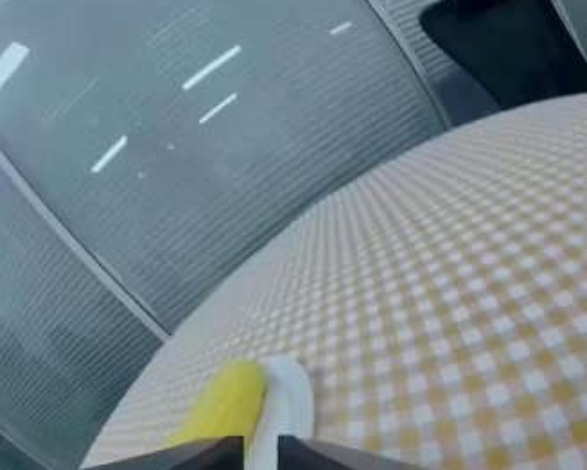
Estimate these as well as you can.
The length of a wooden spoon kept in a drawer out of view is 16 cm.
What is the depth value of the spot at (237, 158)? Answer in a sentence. The spot at (237, 158) sits about 0.705 meters away.
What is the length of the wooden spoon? The wooden spoon is 16 cm long.
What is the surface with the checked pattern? It is a tabletop with a yellow and white checked covering.
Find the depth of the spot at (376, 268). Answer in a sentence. That's 0.278 meters.
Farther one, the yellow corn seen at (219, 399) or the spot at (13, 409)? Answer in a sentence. The spot at (13, 409) is the farther one.
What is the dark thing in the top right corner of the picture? It is a black object with a rounded edge, possibly the back of a chair.
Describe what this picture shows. A tilted view from a gripper shows a long yellow object and something white and rounded on a checked surface, with glass panels and blinds behind.
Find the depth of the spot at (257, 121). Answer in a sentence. I'd say 0.701 meters.
